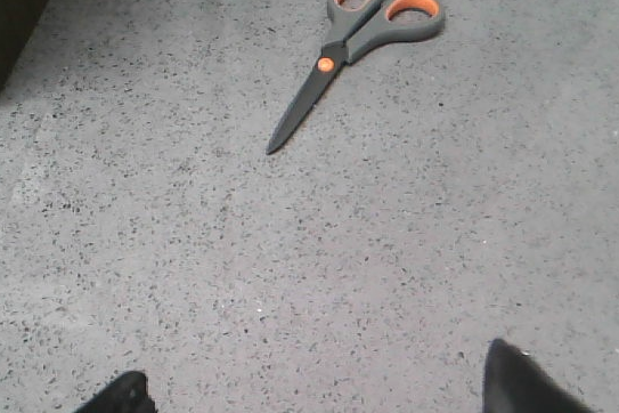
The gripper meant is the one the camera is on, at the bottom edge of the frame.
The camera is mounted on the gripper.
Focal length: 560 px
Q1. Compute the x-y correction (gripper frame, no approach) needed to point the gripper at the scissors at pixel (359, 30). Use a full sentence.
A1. The in-plane displacement from the gripper axis to the scissors at pixel (359, 30) amounts to 27mm right and 79mm up.

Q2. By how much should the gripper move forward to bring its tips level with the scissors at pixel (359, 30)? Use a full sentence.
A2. The forward distance from the fingertips along the gripper's pointing direction to the scissors at pixel (359, 30) is 319mm.

